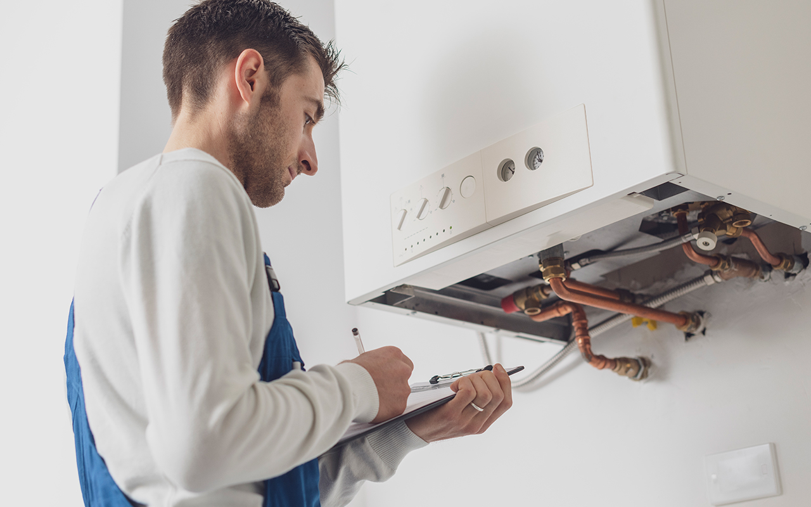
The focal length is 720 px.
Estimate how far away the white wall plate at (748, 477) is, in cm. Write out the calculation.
Endpoints: (706, 480), (777, 468)
Physical span ≈ 10.5 cm
Span in the image = sqrt((777 - 706)^2 + (480 - 468)^2) = 72 px
Depth = focal length * physical span / span in the image = 720 * 10.5 / 72 = 105.0 cm
